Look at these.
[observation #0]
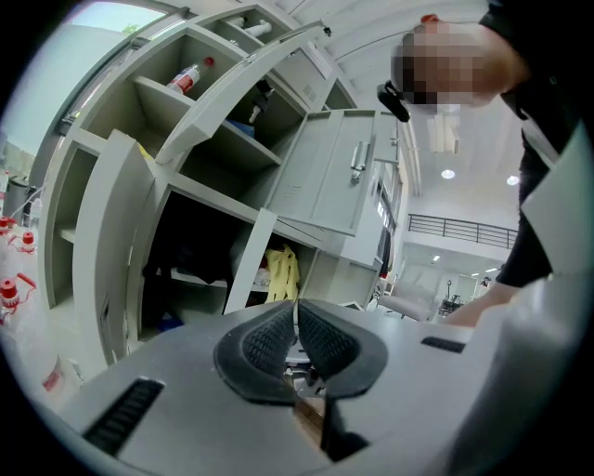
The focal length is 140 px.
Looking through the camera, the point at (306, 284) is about 570mm away.
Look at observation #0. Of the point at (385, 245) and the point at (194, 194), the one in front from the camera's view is the point at (194, 194).
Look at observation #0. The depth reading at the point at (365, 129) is 328mm.
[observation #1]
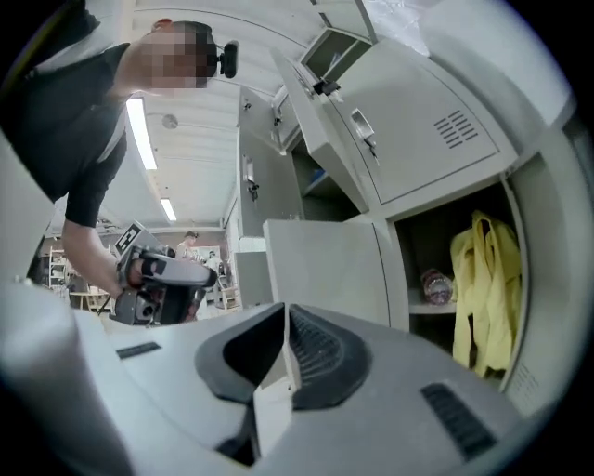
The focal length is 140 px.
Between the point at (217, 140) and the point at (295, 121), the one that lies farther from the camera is the point at (217, 140).
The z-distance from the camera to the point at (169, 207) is 2638mm.
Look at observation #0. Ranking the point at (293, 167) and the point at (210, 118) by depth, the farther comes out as the point at (293, 167).
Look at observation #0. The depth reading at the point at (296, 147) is 418mm.
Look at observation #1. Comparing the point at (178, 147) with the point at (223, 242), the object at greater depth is the point at (223, 242).
